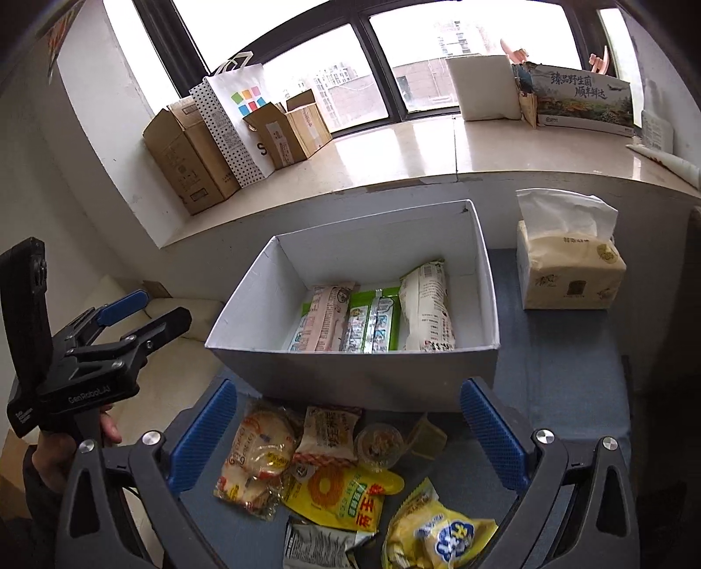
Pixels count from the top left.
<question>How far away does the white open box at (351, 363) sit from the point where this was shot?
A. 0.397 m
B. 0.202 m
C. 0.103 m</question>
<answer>B</answer>
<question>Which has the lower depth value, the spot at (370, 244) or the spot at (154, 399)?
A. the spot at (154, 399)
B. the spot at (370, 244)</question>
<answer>B</answer>
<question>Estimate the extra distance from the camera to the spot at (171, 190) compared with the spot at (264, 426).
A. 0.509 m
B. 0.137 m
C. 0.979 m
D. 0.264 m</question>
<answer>A</answer>
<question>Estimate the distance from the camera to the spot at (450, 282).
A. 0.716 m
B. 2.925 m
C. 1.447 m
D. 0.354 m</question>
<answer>D</answer>
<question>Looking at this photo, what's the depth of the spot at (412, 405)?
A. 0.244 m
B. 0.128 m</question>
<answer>A</answer>
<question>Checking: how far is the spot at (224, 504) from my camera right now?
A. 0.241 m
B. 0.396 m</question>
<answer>A</answer>
